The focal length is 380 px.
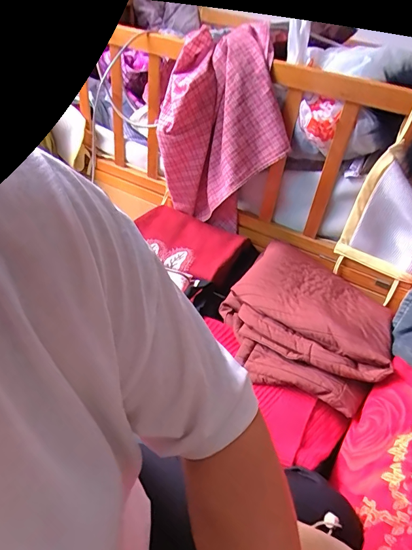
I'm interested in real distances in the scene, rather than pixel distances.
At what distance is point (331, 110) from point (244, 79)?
0.161 metres

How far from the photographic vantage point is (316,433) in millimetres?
614

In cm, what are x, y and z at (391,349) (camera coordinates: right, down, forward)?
(32.1, 12.8, 66.6)

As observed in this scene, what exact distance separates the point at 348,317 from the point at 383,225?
0.199 m

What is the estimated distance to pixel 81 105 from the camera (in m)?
0.956

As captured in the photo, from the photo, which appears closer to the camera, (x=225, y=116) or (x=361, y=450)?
(x=361, y=450)

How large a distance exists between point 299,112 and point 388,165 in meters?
0.188

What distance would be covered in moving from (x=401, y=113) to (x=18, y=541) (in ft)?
2.366

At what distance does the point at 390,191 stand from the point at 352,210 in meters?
0.092

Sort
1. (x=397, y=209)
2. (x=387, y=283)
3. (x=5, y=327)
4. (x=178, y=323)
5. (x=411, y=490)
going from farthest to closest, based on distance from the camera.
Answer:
(x=387, y=283), (x=397, y=209), (x=411, y=490), (x=178, y=323), (x=5, y=327)

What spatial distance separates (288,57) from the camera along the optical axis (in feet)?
2.203

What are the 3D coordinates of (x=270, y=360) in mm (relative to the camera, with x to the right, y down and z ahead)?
(108, 144, 648)

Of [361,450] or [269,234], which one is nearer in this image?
[361,450]

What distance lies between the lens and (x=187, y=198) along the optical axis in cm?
89.4

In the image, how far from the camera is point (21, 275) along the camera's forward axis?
189 millimetres

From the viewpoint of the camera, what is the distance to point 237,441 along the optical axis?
0.322 m

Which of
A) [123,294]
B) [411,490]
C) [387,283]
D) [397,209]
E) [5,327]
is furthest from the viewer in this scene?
[387,283]

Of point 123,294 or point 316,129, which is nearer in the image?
point 123,294

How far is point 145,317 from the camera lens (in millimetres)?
246

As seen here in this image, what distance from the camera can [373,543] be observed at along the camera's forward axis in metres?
0.446

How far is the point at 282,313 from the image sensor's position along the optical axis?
0.658 metres

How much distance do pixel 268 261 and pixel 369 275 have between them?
0.755 ft

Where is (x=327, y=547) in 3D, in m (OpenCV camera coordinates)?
(0.118, 0.264, 0.373)
